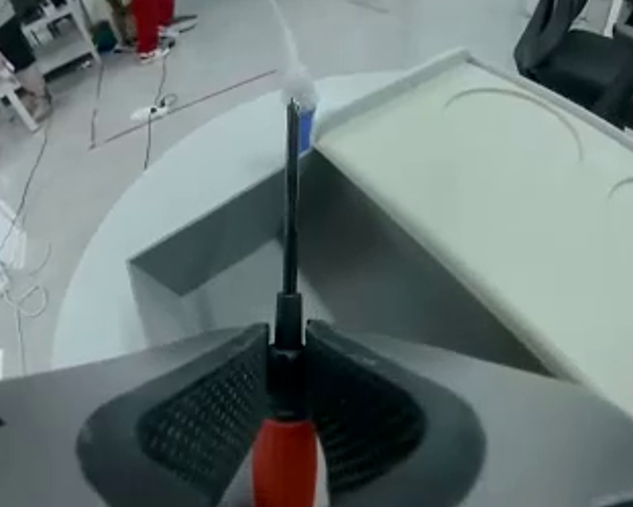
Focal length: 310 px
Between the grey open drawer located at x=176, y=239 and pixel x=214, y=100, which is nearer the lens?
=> the grey open drawer located at x=176, y=239
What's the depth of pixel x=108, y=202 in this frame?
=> 1.13 meters
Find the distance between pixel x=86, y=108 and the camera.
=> 1.53 meters
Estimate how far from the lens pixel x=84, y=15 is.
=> 1.74 meters
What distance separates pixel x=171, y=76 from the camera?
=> 1.60 meters
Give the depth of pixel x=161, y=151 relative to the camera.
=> 1.24 meters
